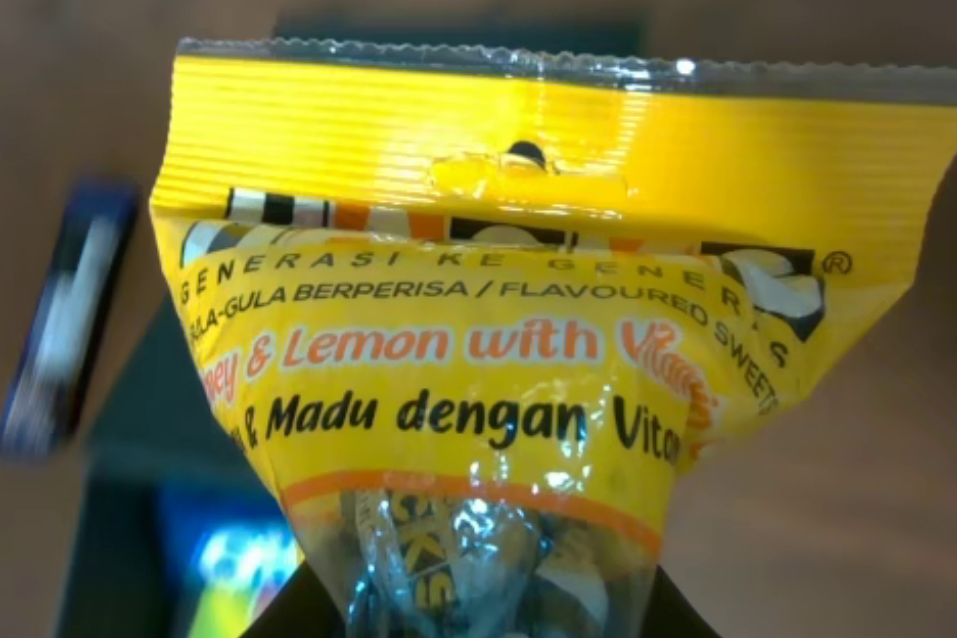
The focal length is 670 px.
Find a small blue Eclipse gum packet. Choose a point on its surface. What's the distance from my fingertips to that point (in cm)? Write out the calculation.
Where the fingertips would meet: at (464, 551), depth: about 9.5 cm
Small blue Eclipse gum packet: at (43, 405), depth: about 33.1 cm
Ahead = object depth - fingertip depth = 33.1 - 9.5 = 23.6 cm
Right of the fingertips: about -21.2 cm
Down from the fingertips: about 1.5 cm
Straight-line distance = sqrt(ahead^2 + right^2 + down^2) = sqrt(23.6^2 + (-21.2)^2 + 1.5^2) = 31.8 cm
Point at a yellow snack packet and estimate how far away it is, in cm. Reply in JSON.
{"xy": [528, 260], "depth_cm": 8.7}
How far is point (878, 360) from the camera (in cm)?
27.7
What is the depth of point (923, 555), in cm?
26.2
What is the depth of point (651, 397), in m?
0.074
